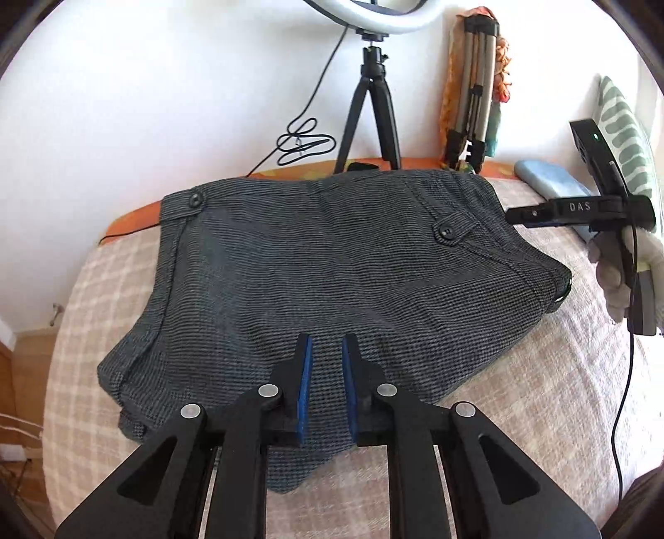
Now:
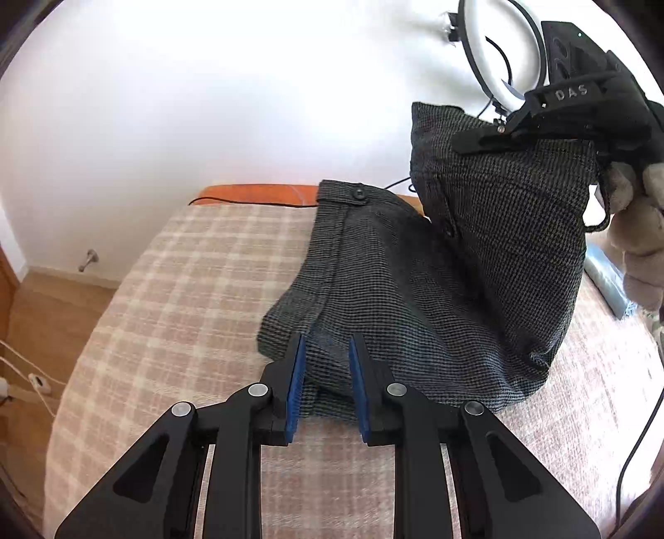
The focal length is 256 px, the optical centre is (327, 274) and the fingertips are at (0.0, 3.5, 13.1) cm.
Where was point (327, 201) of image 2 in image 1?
[167, 221]
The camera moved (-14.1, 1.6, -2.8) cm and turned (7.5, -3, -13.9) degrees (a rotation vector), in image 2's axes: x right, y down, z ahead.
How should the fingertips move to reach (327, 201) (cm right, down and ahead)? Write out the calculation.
Match in image 1: (167, 221)
Lens distortion: too large to triangulate
Depth by eye ≈ 27.4 cm
Right of the camera ≈ 0.0 cm
Down from the camera ≈ -8.1 cm
Offset = (right, down, depth) - fingertips = (0.0, -8.1, 27.4) - (0.0, 3.5, 13.1) = (0.0, -11.6, 14.3) cm
If I closed now, would that point be between the fingertips? no
